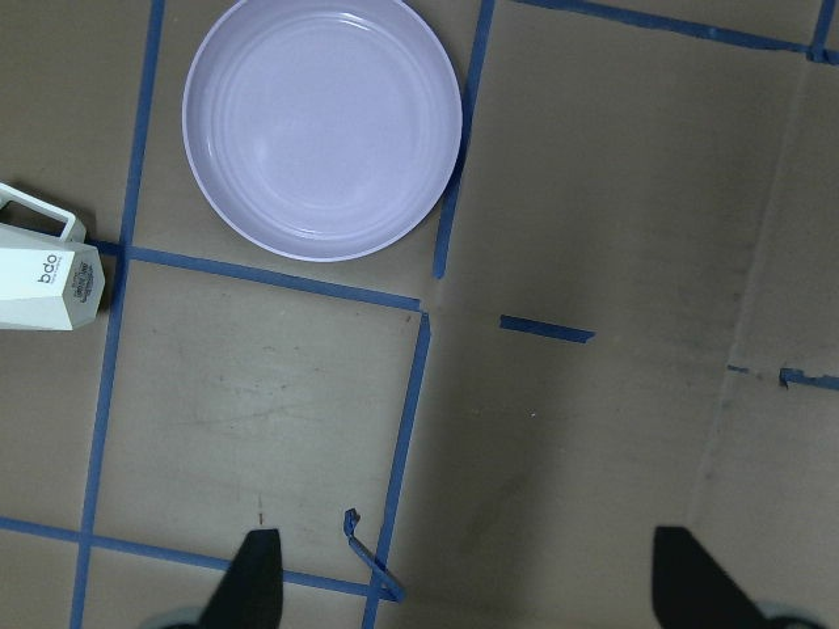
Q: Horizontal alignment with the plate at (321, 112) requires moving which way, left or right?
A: left
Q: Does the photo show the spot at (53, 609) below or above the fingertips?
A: below
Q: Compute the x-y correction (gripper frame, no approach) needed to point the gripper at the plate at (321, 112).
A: left: 88 mm / up: 178 mm
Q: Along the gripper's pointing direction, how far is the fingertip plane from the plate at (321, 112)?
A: 311 mm
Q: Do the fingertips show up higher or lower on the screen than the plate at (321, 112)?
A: lower
